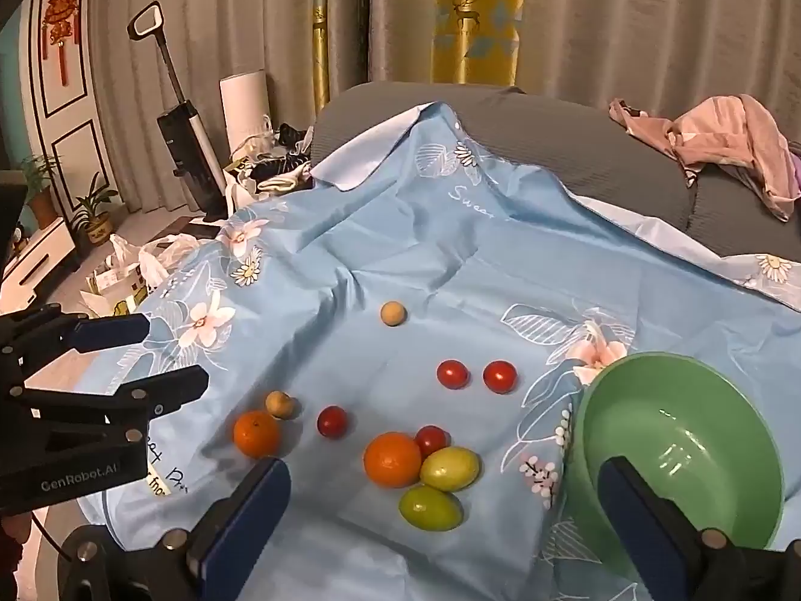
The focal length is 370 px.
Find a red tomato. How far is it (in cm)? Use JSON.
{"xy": [498, 375], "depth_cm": 34.6}
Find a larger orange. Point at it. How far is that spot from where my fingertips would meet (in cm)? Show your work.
Where the fingertips would meet: at (451, 457), depth ~ 12.9 cm
Larger orange: at (391, 460), depth ~ 26.8 cm
Forward = object depth - fingertip depth = 26.8 - 12.9 = 13.9 cm
Right of the fingertips ~ -4.4 cm
Down from the fingertips ~ 4.2 cm
Straight-line distance = sqrt(forward**2 + right**2 + down**2) = sqrt(13.9**2 + (-4.4)**2 + 4.2**2) = 15.2 cm
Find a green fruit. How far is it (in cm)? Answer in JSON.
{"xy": [428, 509], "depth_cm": 25.1}
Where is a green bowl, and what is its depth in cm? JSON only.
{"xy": [699, 443], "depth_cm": 30.0}
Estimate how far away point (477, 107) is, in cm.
55.4
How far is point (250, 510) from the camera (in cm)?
8.1
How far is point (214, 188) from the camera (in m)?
1.177
